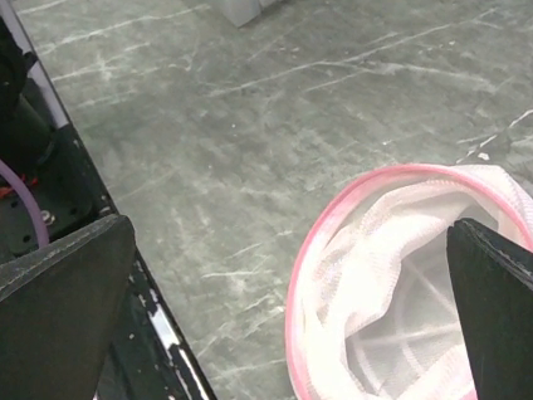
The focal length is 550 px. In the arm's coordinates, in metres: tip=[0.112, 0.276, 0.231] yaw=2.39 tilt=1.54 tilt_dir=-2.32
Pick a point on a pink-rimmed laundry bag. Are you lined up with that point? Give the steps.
Pink-rimmed laundry bag: at (423, 289)
Spot straight below the gripper: (360, 398)
Offset right in the picture ≈ 0.041 m
Offset up in the picture ≈ 0.078 m
Picture right, in the arm's axes = (cos(yaw), sin(yaw)) = (cos(2.39), sin(2.39)) = (-0.731, 0.683)
Picture up, in the arm's axes = (-sin(yaw), cos(yaw)) = (-0.683, -0.731)
Move = offset right * picture right + offset up * picture up = 0.041 * (-0.731, 0.683) + 0.078 * (-0.683, -0.731) = (-0.083, -0.029) m
Goal = tip + move = (0.112, 0.276) + (-0.083, -0.029) = (0.029, 0.247) m
Length of the move = sqrt((-0.083)^2 + (-0.029)^2) = 0.088 m
Lined up (within 0.02 m)? 0.088 >= 0.02, so no
